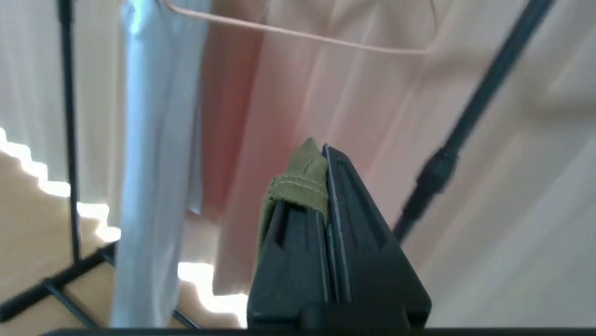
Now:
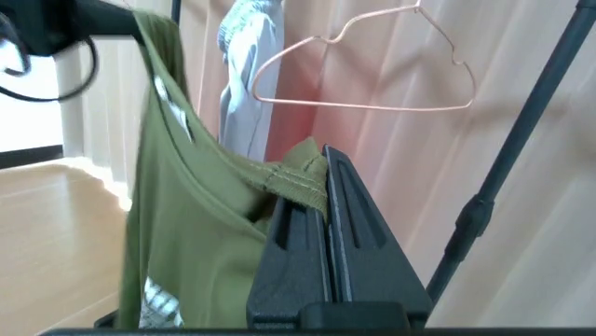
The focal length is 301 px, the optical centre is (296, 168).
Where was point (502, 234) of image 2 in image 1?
[449, 191]
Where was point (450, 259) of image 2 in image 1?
[407, 219]
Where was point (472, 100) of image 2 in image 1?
[432, 45]
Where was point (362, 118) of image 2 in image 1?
[311, 66]
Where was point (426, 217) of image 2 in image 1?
[376, 176]
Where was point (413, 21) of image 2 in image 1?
out of view
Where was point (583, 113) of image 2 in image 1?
[536, 66]
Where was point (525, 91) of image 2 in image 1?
[485, 39]
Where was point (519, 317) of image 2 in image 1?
[457, 269]
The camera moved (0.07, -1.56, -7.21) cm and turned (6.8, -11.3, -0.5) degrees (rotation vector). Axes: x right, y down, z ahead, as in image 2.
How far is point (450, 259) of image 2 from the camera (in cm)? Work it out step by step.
Same point in image 1: (407, 219)
Lens distortion: small
Corrected for the turn = (407, 219) rotated by (-6.8, 11.3, 0.5) degrees = (485, 266)
Parallax in x = 485 - 450 = 35 px
Pixels from centre = 485 - 296 = 189 px
Depth = (focal length * move right - pixels from centre * move ahead) / parallax = (301 * 0.07 - 189 * (-7.21)) / 35 = (21.07 - (-1362.69)) / 35 = 1383.76 / 35 = 39.5 cm
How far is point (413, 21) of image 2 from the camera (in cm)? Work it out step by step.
Same point in image 1: out of view, so can't triangulate
Depth ≈ 50.9 cm
